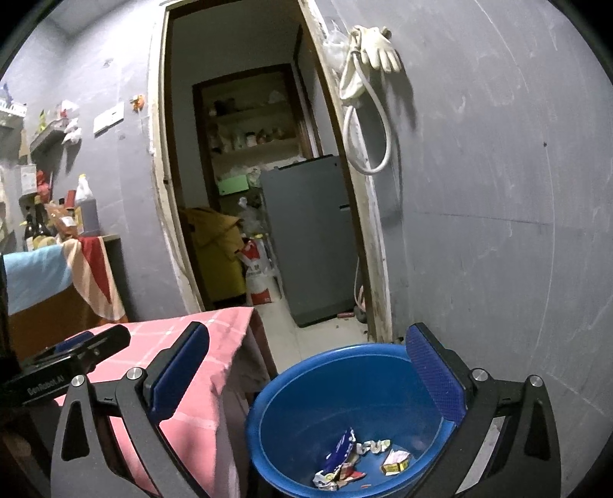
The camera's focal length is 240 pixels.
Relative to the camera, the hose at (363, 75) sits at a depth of twenty-two inches.
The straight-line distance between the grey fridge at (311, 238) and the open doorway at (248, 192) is thirty-four inches.
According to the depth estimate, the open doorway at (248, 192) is seventy inches from the camera.
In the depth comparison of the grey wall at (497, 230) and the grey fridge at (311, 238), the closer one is the grey wall.
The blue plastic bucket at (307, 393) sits fourteen inches from the camera.
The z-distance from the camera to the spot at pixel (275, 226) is forty-five inches.
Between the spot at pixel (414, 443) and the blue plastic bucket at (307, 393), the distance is ten inches.
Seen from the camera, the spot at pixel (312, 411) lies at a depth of fourteen inches.
